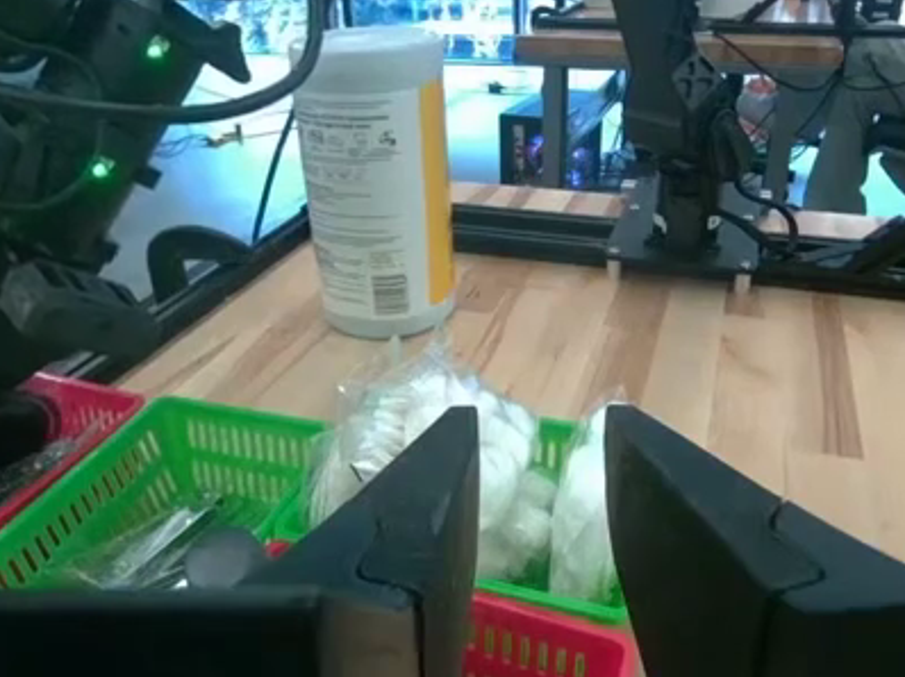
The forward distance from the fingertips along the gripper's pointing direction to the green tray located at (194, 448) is 255 mm.
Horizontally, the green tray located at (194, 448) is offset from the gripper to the left.
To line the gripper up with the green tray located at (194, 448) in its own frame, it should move 170 mm left and 157 mm down.
